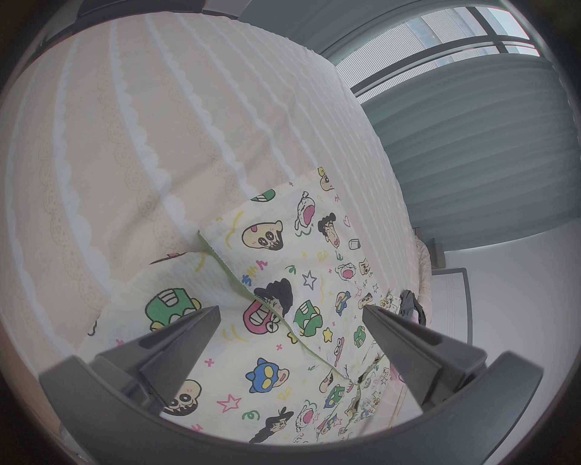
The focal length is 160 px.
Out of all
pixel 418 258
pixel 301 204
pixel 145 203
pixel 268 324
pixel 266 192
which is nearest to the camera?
pixel 145 203

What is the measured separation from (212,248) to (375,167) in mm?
675

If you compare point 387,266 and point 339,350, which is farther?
point 387,266

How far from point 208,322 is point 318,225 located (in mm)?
189

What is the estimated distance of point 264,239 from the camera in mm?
167

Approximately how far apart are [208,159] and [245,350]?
0.192m

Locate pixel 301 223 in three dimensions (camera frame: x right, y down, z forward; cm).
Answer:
(1.5, -1.2, 20.7)

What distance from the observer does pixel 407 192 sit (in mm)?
1218

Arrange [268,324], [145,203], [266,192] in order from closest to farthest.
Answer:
[145,203], [268,324], [266,192]

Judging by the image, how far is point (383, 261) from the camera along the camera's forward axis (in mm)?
430

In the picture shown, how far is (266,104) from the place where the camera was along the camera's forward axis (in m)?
0.210

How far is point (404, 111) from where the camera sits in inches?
33.39

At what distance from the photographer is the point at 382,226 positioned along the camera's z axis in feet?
1.543

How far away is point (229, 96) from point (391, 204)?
728 mm

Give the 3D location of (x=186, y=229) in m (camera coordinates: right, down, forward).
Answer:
(-0.087, -0.002, 0.118)

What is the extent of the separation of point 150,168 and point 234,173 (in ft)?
0.271

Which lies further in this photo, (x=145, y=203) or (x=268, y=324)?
(x=268, y=324)

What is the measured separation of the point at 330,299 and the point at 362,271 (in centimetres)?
12.8

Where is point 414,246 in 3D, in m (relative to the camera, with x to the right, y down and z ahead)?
(0.918, 0.100, 0.971)

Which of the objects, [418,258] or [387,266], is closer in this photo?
[387,266]

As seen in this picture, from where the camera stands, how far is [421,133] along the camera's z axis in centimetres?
86.8

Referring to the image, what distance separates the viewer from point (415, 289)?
0.770 metres

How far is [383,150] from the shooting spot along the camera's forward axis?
0.826m
